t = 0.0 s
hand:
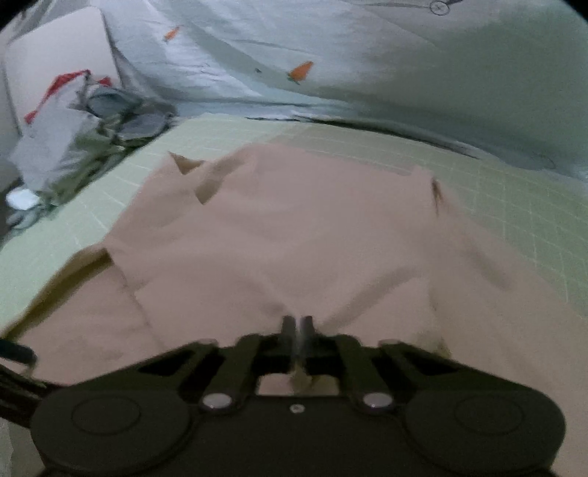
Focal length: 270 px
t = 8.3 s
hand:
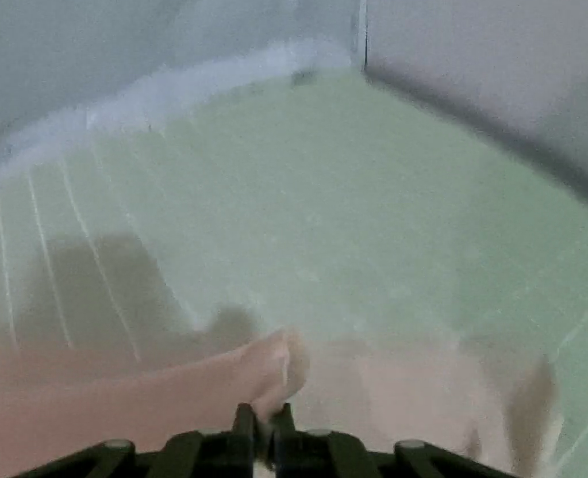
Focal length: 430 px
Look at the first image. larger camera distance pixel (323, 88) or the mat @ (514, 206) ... pixel (323, 88)
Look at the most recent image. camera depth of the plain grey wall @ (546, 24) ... 35.9 centimeters
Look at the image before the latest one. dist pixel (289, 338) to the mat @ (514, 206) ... 29.5 centimeters
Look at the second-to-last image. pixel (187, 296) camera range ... 17.2 centimeters
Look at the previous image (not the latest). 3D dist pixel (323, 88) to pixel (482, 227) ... 35.0 centimeters
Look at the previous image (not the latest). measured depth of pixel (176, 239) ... 23.4 centimeters
